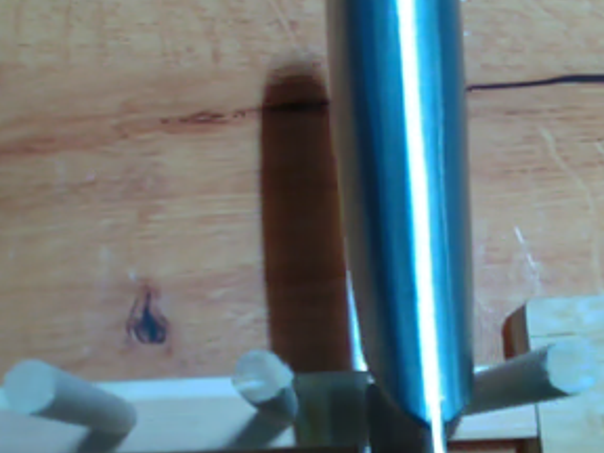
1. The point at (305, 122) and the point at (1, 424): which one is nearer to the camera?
point at (1, 424)
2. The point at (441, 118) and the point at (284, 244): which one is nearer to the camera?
point at (441, 118)
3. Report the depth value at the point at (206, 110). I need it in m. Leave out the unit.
0.281
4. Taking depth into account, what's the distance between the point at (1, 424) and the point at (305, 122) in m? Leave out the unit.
0.121
